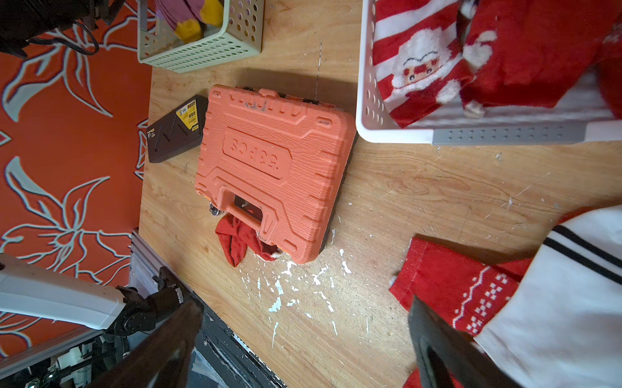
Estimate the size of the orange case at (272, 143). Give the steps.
Real span: about 19.5 cm
Edge pixels: (249, 225), (287, 95)
Span in pixels = sqrt((287 - 249)^2 + (225 - 95)^2) = 135 px
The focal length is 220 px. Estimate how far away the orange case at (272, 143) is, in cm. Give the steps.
Depth = focal length * real span / span in pixels = 220 * 19.5 / 135 = 31.8 cm
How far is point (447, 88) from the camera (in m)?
0.196
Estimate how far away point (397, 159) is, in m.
0.265
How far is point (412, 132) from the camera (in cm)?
18.0
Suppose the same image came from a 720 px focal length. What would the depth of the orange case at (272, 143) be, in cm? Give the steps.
Depth = focal length * real span / span in pixels = 720 * 19.5 / 135 = 104.0 cm
